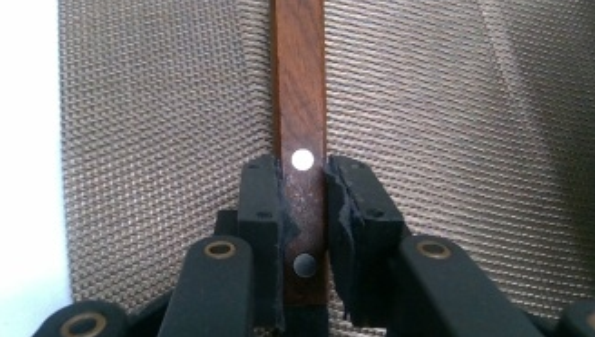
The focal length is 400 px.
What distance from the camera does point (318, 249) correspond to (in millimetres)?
94

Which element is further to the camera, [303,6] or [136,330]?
[303,6]

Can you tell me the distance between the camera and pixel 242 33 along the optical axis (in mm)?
129

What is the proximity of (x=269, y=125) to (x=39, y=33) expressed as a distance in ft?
0.26

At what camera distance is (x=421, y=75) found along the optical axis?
0.14 metres

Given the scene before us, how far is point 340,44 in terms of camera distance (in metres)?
0.13

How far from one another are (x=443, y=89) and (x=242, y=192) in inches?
3.29

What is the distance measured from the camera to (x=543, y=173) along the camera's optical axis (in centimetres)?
13.1

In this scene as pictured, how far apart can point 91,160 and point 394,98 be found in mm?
95

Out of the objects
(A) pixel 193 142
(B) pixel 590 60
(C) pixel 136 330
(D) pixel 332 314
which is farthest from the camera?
(B) pixel 590 60

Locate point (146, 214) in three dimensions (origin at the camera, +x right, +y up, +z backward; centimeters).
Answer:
(-4.3, -1.3, -10.8)

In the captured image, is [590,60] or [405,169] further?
[590,60]

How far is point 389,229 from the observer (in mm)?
77

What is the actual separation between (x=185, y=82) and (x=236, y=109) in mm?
18

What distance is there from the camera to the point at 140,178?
111 millimetres

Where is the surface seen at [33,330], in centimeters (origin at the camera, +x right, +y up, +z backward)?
(-7.0, -4.3, -9.6)

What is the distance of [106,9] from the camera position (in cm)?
12.4

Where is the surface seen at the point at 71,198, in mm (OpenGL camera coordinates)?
(-64, -8, -106)

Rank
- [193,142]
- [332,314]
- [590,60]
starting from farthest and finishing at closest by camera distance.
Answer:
[590,60]
[193,142]
[332,314]

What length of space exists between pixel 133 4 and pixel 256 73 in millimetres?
47

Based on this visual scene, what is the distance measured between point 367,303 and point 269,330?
0.083 feet

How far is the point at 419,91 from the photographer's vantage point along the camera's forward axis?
5.23 inches
